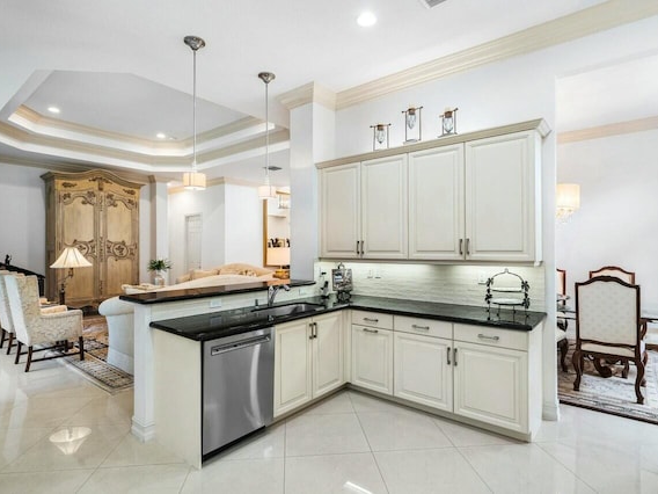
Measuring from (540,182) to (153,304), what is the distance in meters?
3.14

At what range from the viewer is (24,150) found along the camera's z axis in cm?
616

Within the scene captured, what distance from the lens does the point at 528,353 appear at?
103 inches

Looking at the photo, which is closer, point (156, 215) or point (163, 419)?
point (163, 419)

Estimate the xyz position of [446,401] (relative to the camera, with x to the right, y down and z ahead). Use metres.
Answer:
(0.93, 1.23, 2.94)

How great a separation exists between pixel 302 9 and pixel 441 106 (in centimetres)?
159

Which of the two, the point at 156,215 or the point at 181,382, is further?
the point at 156,215

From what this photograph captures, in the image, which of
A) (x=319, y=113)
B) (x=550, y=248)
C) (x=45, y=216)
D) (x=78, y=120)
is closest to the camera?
(x=550, y=248)

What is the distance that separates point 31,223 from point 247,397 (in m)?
6.96

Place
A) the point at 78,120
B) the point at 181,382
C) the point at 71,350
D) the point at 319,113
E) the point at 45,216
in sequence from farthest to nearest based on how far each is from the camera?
the point at 45,216
the point at 78,120
the point at 71,350
the point at 319,113
the point at 181,382

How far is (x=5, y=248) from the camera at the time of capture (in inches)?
263

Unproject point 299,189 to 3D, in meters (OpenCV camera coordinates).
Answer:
(-0.34, -0.66, 4.21)

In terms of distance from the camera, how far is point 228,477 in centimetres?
226

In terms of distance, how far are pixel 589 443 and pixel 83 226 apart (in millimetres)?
8128

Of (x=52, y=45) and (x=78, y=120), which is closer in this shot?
(x=52, y=45)

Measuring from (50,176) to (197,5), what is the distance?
6011 millimetres

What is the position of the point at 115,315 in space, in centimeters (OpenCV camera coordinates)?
(-245, 79, 417)

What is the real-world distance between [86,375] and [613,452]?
4.84 meters

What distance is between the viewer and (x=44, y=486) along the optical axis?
7.05 ft

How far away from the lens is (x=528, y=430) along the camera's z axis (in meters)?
2.61

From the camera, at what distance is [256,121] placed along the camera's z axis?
5981 mm

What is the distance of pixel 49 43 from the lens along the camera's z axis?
3148 millimetres

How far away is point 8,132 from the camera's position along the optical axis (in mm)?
5815
